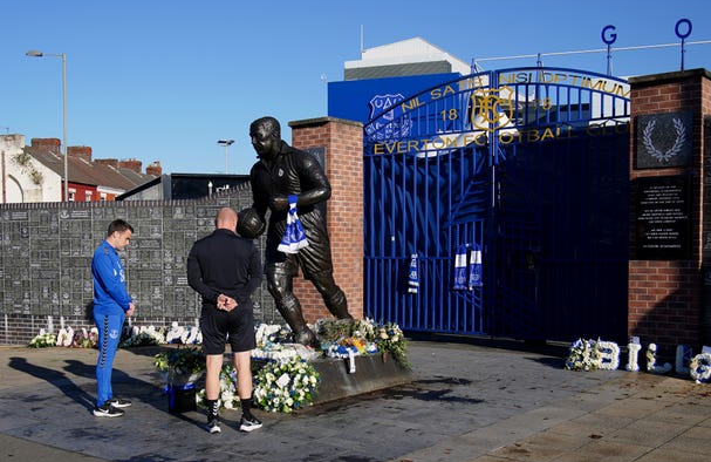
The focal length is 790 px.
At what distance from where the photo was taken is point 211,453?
5.66 meters

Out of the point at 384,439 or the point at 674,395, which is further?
the point at 674,395

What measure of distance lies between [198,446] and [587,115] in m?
7.58

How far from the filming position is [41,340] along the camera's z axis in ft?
42.6

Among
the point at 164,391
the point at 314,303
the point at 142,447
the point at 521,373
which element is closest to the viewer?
the point at 142,447

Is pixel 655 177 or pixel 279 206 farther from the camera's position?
pixel 655 177

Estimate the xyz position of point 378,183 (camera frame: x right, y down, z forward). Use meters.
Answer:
(0.37, -0.75, 12.41)

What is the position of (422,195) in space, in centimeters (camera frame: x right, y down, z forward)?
(102, -55, 1205)

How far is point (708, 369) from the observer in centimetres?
850

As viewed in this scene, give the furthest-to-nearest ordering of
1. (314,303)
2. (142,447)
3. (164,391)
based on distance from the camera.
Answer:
(314,303) → (164,391) → (142,447)

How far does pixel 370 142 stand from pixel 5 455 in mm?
7949

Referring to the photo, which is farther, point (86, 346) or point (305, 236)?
point (86, 346)

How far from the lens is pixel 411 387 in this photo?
26.8 feet

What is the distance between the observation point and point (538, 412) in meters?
6.99

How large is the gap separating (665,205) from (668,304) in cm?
114

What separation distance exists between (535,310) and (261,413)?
16.9 feet

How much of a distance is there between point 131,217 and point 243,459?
27.3 feet

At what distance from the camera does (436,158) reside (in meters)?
11.9

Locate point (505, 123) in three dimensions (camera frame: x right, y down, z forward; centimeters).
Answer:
(212, -151, 1115)

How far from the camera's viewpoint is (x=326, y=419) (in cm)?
671

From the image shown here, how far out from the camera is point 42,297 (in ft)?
45.3

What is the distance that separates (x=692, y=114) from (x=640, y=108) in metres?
0.60

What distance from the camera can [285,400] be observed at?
6918 mm
